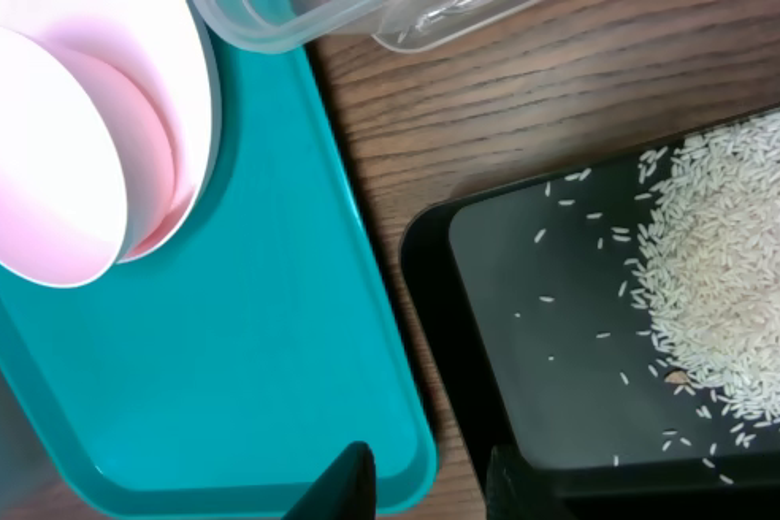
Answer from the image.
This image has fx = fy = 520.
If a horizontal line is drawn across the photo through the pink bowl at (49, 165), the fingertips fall below it.
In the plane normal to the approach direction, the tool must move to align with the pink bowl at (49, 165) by 214 millimeters to the left and 13 millimeters up.
